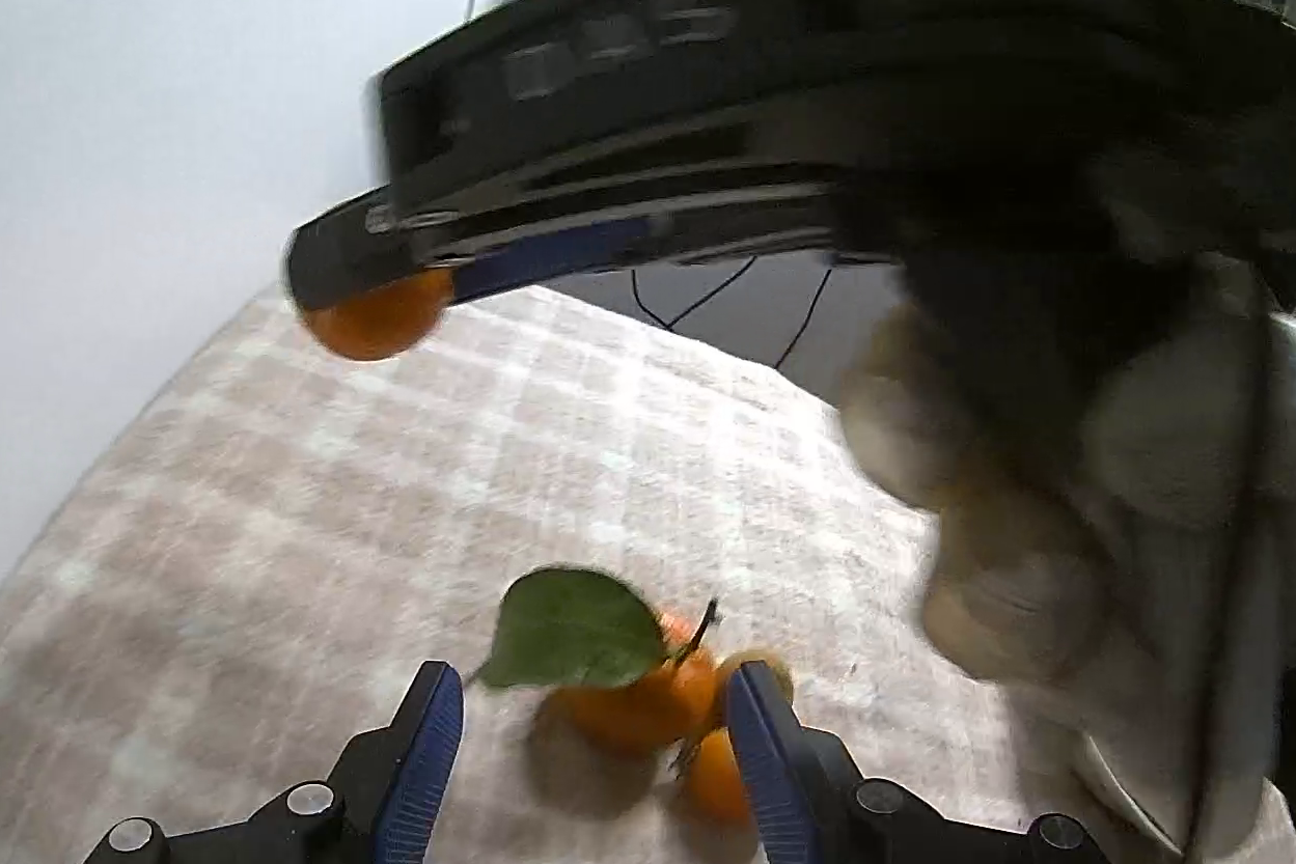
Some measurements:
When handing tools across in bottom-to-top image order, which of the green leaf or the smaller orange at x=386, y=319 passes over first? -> The green leaf
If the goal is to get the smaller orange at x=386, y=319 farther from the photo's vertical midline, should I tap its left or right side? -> Right
